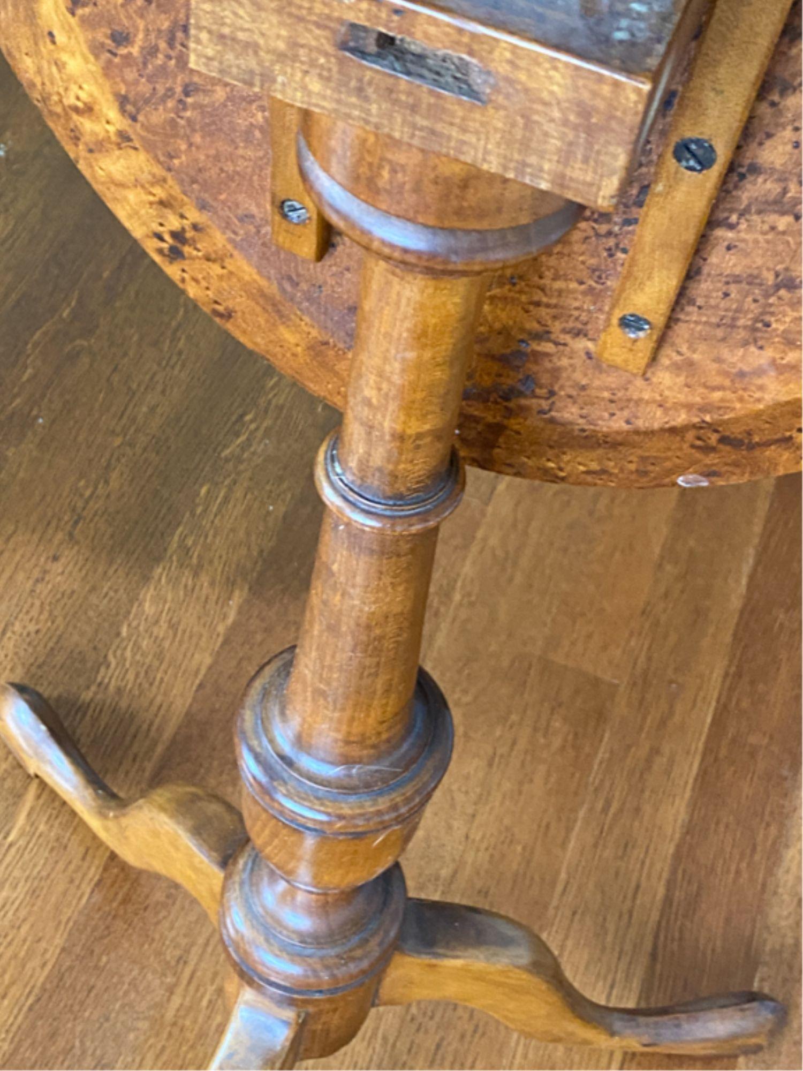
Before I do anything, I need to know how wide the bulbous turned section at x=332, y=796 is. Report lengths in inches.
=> 4.1in
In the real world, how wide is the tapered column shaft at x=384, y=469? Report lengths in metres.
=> 0.052m
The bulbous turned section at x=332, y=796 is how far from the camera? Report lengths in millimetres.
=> 1086mm
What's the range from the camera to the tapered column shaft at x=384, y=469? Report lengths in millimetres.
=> 938mm
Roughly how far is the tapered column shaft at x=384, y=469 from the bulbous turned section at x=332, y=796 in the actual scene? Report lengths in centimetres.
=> 22.8cm
